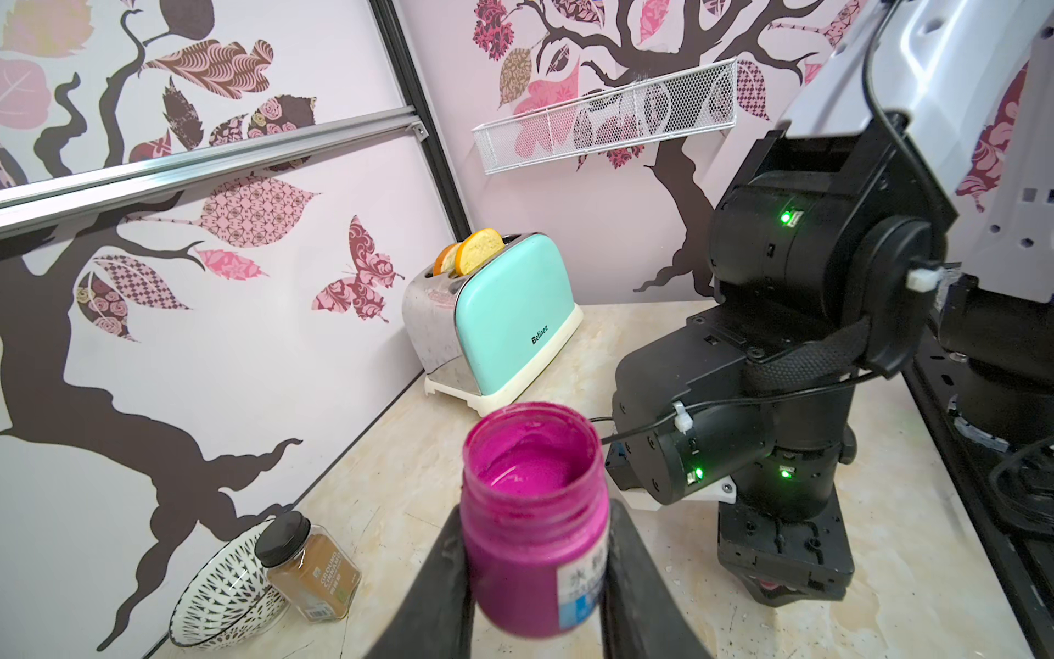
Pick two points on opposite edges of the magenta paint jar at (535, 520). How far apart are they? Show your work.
Physical size ≈ 2.9 cm
Edges: (461, 520), (608, 520)
Apparent size = 608 - 461 = 147 px
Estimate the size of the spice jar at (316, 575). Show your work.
Physical size ≈ 11.2 cm
Edges: (268, 526), (349, 608)
Apparent size = √((349 - 268)² + (608 - 526)²) = 115 px
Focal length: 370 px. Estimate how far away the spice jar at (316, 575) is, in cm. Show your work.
Distance from the camera = focal length · physical size / apparent size = 370 · 11.2 / 115 = 36.0 cm
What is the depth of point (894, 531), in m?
0.295
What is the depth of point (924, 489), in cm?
31.4
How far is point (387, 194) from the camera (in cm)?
72.4
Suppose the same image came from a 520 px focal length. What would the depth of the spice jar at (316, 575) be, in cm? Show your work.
Distance from the camera = focal length · physical size / apparent size = 520 · 11.2 / 115 = 50.6 cm
